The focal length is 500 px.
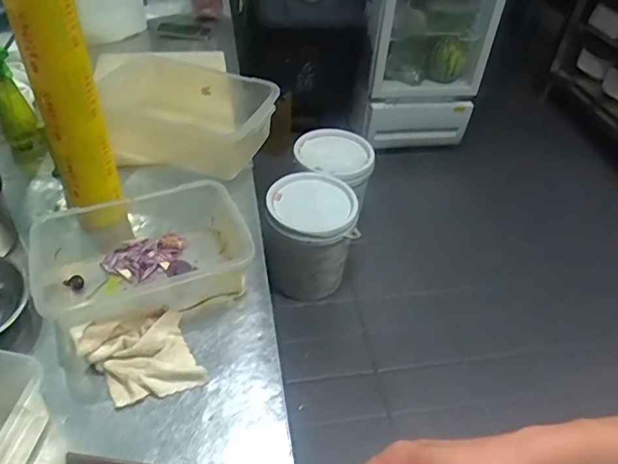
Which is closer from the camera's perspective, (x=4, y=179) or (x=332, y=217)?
(x=4, y=179)

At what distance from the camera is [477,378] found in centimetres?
162.8

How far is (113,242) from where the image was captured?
93.1 cm

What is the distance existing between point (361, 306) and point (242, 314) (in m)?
1.017

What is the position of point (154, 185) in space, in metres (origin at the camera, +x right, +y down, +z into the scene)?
(-0.311, -0.094, 1.007)

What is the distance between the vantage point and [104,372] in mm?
688

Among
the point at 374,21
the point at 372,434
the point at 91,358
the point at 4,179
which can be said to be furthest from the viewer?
the point at 374,21

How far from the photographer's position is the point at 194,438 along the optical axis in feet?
2.114

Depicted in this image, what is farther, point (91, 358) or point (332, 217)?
point (332, 217)

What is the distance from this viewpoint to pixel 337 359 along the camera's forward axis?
1589 mm

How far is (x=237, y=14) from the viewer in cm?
216.6

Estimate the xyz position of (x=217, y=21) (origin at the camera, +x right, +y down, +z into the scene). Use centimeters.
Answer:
(-29.2, -66.8, 159.1)

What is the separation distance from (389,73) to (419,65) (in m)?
0.127

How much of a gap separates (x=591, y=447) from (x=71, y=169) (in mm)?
798

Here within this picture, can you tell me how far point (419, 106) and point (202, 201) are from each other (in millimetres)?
1533

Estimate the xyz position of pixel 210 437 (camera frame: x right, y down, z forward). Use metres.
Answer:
(-0.128, 0.266, 0.647)

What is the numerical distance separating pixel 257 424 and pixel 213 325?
178 millimetres

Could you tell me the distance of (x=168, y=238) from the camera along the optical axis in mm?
872

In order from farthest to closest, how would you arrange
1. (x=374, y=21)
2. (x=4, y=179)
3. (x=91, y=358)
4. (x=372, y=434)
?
(x=374, y=21)
(x=372, y=434)
(x=4, y=179)
(x=91, y=358)

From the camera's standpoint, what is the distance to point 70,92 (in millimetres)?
749

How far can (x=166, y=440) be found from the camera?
2.097ft

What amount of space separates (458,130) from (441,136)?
8.3 centimetres

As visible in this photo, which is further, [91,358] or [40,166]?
[40,166]
